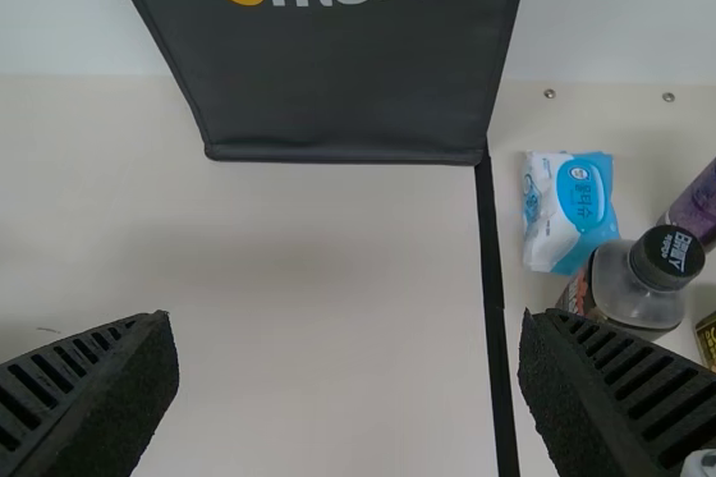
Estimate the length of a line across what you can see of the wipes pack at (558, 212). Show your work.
Physical size ≈ 8.7 cm
Endpoints: (522, 213), (614, 211)
Size in the image = √((614 − 522)² + (213 − 211)²) = 92 px
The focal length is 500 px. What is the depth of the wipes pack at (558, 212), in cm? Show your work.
Distance from the camera = focal length × physical size ÷ size in the image = 500 × 8.7 ÷ 92 = 47.3 cm
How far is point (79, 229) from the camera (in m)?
0.506
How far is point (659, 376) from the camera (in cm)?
8.3
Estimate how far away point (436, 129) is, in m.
0.512
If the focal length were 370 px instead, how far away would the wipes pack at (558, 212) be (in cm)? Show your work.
Distance from the camera = focal length × physical size ÷ size in the image = 370 × 8.7 ÷ 92 = 35.0 cm
